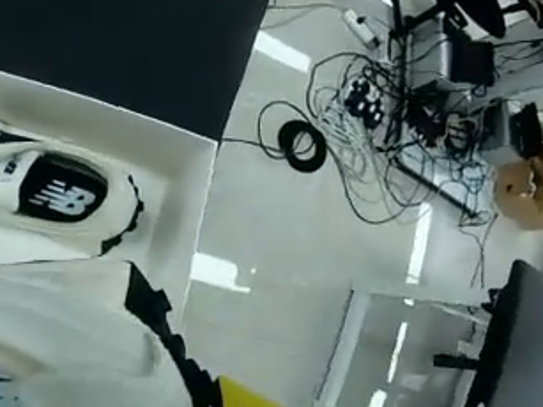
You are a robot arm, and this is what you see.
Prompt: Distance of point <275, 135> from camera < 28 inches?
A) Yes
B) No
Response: B) No

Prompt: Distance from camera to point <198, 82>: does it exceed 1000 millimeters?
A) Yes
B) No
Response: B) No

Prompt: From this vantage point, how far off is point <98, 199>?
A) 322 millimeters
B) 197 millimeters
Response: A) 322 millimeters

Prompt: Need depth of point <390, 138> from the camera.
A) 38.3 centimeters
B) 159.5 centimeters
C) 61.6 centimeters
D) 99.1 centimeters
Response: B) 159.5 centimeters

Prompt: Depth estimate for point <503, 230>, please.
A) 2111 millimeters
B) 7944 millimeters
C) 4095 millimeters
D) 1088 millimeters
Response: A) 2111 millimeters

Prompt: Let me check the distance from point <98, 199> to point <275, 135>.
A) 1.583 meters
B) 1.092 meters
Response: B) 1.092 meters

